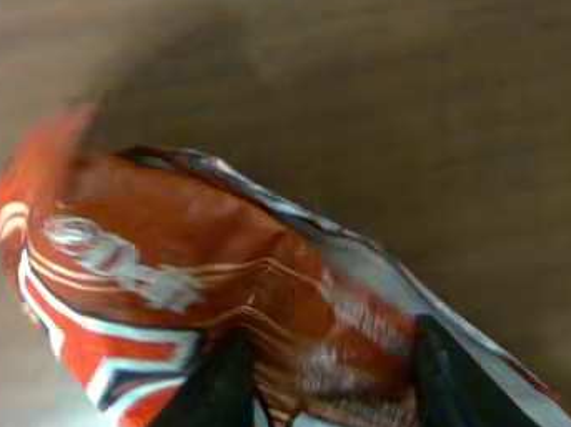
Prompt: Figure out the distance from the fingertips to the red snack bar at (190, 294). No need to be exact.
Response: The fingertips are 3 centimeters from the red snack bar at (190, 294).

